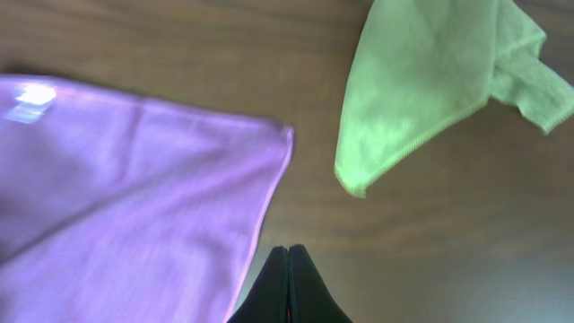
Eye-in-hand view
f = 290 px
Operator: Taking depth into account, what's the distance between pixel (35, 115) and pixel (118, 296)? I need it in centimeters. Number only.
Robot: 18.7
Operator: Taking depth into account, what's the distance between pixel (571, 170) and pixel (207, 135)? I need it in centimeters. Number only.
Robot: 37.0
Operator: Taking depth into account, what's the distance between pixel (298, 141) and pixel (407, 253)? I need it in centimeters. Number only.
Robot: 15.6
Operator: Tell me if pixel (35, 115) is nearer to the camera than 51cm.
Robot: yes
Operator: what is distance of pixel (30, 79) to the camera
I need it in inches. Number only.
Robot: 10.5
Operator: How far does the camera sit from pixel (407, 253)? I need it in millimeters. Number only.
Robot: 288
